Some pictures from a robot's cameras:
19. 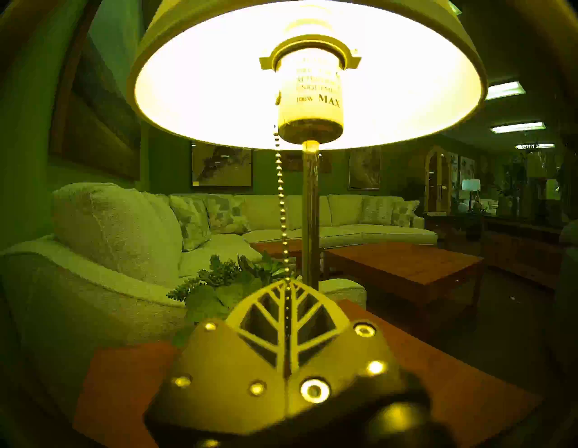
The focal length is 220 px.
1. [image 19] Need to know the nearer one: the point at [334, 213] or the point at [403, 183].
The point at [334, 213].
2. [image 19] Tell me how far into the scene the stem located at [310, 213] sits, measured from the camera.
0.15 m.
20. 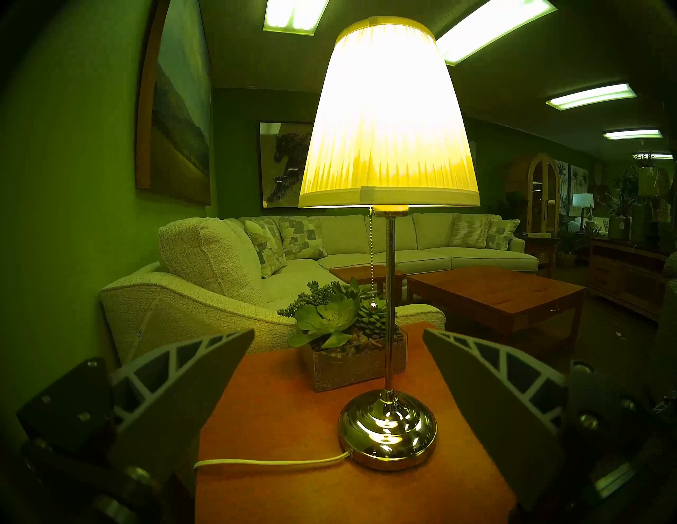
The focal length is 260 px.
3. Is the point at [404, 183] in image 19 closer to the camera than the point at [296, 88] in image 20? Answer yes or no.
No.
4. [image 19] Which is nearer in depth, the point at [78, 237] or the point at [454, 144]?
The point at [78, 237].
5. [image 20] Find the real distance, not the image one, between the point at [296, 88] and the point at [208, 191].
1.75 m.
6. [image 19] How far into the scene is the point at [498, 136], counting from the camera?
4.29 m.
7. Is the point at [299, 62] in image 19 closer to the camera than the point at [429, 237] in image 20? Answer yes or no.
Yes.
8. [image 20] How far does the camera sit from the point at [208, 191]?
1.96 m.
